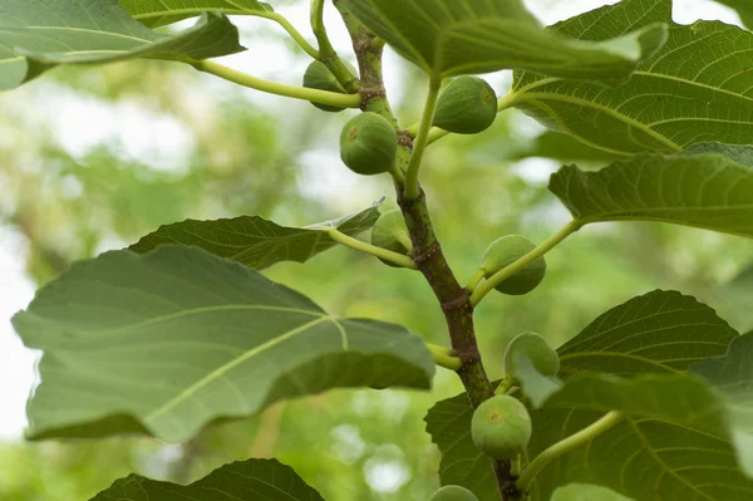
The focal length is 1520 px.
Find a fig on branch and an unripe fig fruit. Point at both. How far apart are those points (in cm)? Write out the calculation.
Fig on branch: at (501, 427), depth ≈ 72.4 cm
Unripe fig fruit: at (369, 145), depth ≈ 73.9 cm
Difference across the image ≈ 14.9 cm
Depth difference = 73.9 - 72.4 = 1.5 cm
Distance = √(difference across the image² + depth difference²) = √(14.9² + 1.5²) = 15.0 cm
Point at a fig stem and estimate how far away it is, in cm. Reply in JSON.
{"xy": [277, 87], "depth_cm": 79.4}
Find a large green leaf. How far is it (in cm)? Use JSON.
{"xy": [193, 347], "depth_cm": 67.1}
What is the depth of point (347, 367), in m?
0.65
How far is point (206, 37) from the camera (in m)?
0.76
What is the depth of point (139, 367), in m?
0.65
